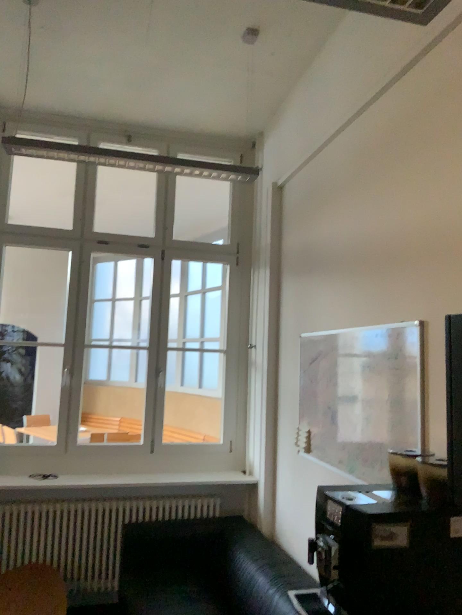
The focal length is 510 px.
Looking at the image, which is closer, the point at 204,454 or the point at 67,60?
the point at 67,60

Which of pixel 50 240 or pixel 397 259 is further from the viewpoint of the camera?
pixel 50 240

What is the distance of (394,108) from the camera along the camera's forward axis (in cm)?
218

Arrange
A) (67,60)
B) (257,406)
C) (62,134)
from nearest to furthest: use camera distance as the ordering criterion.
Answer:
(67,60) → (257,406) → (62,134)

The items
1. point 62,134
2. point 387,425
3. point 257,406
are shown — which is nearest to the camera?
point 387,425

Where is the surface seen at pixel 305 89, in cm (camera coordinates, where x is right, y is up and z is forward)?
(47, 132, 318)

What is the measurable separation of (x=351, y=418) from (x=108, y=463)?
2079 mm

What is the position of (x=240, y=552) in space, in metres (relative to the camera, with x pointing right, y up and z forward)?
(0.06, -1.47, 2.98)

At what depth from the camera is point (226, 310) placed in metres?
4.23

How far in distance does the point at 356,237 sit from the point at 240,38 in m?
1.35

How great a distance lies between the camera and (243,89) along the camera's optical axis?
3375mm

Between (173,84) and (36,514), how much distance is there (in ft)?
9.91

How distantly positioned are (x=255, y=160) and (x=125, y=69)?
135 cm

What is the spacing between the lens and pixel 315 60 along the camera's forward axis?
3016 mm

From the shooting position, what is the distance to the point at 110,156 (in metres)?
2.76

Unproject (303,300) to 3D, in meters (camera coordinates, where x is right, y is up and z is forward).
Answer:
(0.43, 0.00, 3.04)

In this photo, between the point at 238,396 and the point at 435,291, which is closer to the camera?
the point at 435,291

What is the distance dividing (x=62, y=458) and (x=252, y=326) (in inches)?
65.4

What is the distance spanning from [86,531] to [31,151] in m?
2.55

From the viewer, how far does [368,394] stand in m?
2.22

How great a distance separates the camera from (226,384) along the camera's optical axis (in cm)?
417

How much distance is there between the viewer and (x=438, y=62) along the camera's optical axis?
1902 mm

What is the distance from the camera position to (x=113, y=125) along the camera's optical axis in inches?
155
